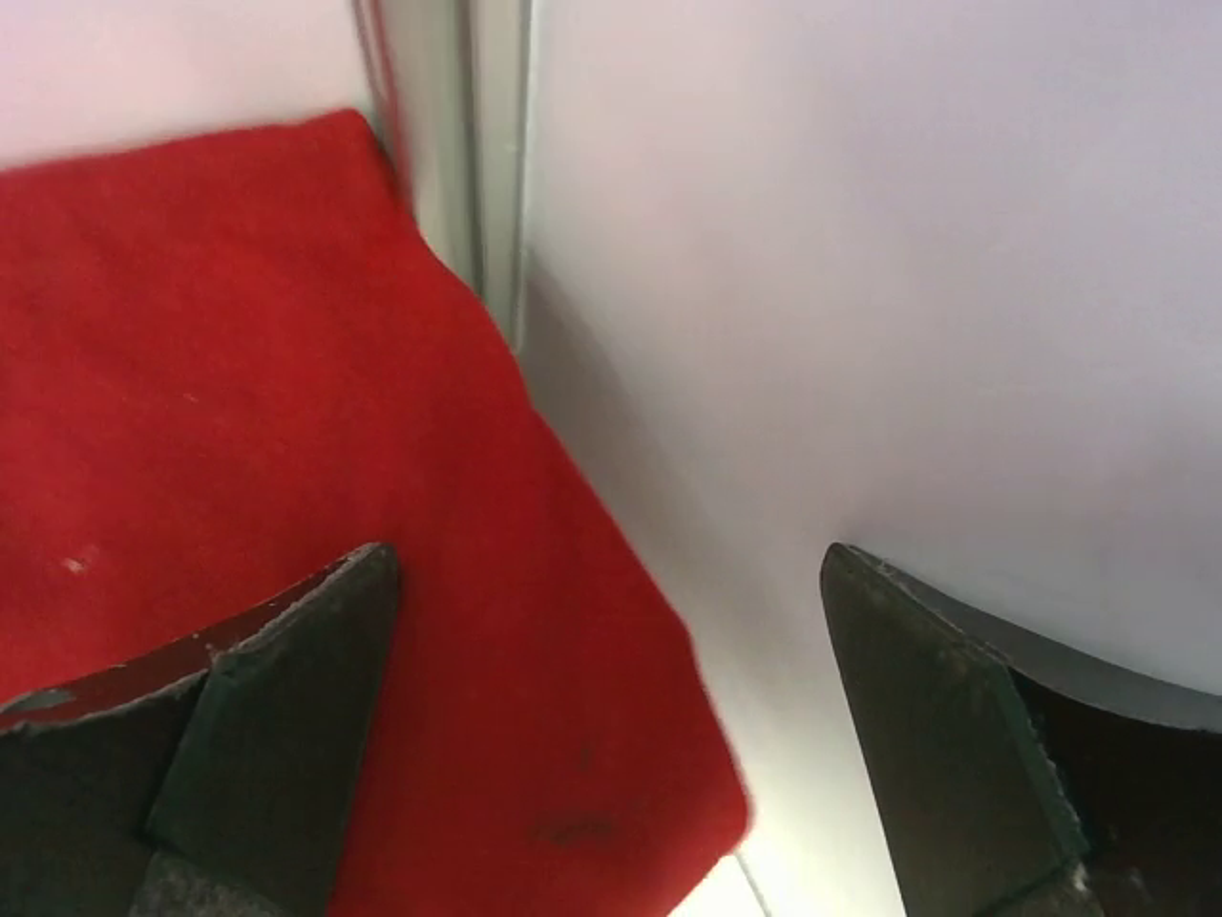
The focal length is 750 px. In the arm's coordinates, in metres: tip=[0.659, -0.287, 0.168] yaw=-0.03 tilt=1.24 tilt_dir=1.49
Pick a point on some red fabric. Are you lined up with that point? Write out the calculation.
Red fabric: pixel (252, 386)
Going straight down, the gripper lands at: (601, 577)
Error right in the picture: about -0.076 m
Error up in the picture: about 0.038 m
Picture right, in the arm's axes = (cos(yaw), sin(yaw)) = (cos(-0.03), sin(-0.03)) = (1.000, -0.030)
Picture up, in the arm's axes = (-sin(yaw), cos(yaw)) = (0.030, 1.000)
Move = error right * picture right + error up * picture up = -0.076 * (1.000, -0.030) + 0.038 * (0.030, 1.000) = (-0.075, 0.040) m
Goal = tip + move = (0.659, -0.287) + (-0.075, 0.040) = (0.584, -0.247) m
Length of the move = sqrt((-0.075)^2 + 0.040^2) = 0.085 m
Lined up (within 0.02 m)? 0.085 >= 0.02, so no
